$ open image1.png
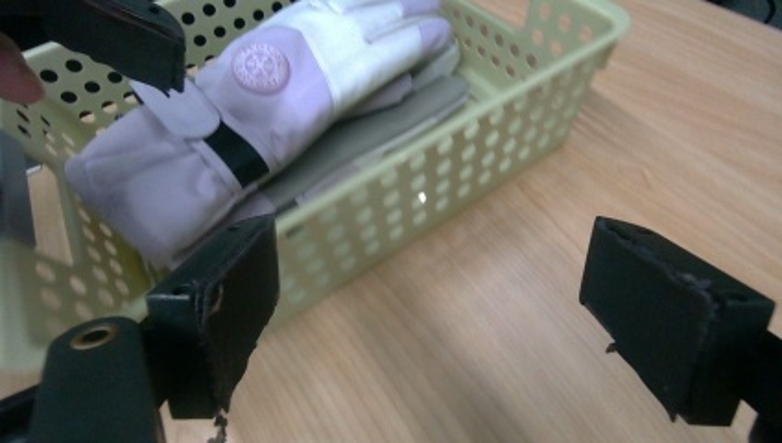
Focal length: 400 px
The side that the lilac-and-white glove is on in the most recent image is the left.
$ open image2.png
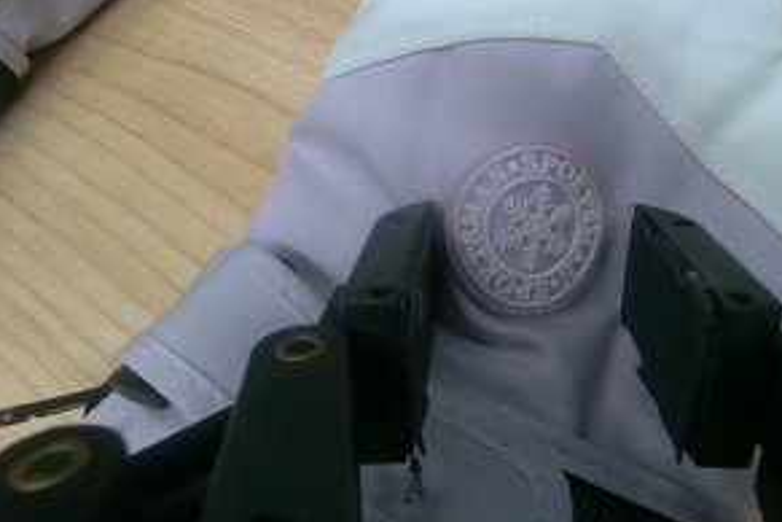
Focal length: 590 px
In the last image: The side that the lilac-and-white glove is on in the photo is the right.
